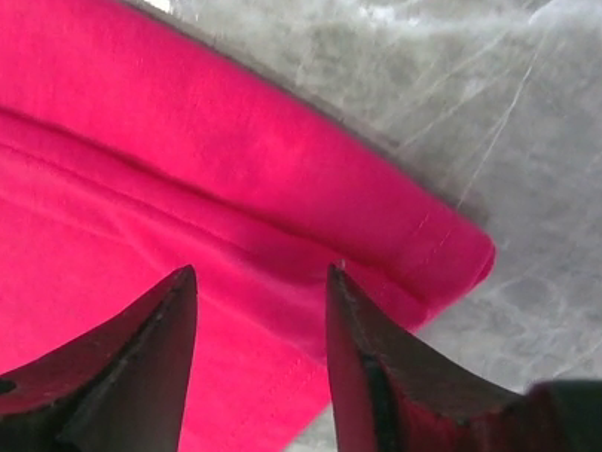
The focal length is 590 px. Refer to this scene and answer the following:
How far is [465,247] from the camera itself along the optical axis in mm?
160

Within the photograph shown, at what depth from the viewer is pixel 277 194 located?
0.168m

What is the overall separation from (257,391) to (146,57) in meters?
0.126

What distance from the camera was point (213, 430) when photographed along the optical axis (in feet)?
0.770

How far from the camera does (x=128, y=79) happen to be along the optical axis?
6.22 inches

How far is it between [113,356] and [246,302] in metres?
0.100

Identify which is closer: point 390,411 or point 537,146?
point 390,411

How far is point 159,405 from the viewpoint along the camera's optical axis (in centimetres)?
10.6

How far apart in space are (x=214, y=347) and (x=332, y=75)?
10.8cm

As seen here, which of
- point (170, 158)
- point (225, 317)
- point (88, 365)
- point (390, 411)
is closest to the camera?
point (390, 411)

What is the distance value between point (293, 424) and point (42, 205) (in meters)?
0.121

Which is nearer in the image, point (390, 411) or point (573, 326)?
point (390, 411)

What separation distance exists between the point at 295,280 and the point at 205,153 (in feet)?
0.154

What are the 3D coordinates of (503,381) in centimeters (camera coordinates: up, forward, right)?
(-5.1, 19.6, 6.6)

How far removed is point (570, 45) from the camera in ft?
0.449

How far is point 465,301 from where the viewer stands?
0.181 meters

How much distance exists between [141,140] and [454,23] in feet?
0.300

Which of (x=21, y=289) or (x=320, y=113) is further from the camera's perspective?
(x=21, y=289)

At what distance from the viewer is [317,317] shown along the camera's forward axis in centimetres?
18.5

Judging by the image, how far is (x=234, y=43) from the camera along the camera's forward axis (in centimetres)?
15.1

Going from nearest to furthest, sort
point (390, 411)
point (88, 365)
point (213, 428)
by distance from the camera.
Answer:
point (390, 411)
point (88, 365)
point (213, 428)

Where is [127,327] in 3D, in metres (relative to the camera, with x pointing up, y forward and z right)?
(-0.018, 0.103, -0.031)

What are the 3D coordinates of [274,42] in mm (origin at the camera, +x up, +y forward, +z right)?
(47, 149, -7)
